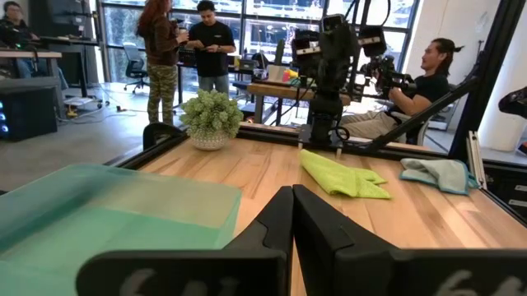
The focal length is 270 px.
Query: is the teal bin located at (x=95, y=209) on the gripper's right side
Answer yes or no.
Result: no
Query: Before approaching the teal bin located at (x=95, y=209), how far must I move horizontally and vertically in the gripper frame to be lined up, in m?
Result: 0.262 metres left, 0.159 metres down.
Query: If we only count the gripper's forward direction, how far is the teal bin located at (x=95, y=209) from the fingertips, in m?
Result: Approx. 0.240 metres.
